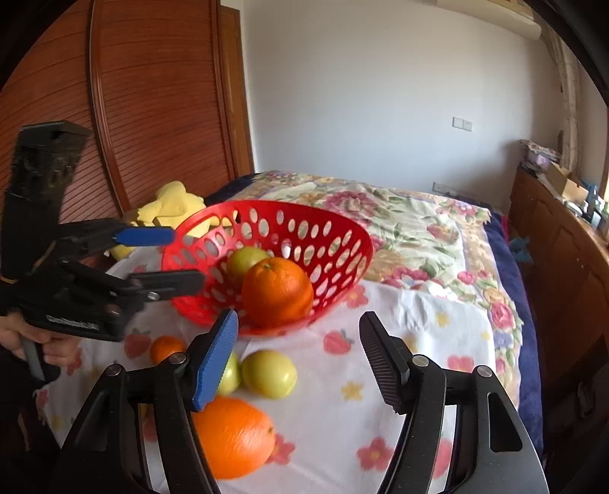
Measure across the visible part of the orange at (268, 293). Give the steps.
Actual span ≈ 7.6 cm
Opposite edges: (242, 300), (310, 282)
Span in the image = √((310 − 242)² + (300 − 282)²) = 70 px
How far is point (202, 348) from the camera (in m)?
0.08
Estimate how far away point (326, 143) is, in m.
1.94
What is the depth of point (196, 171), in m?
1.06
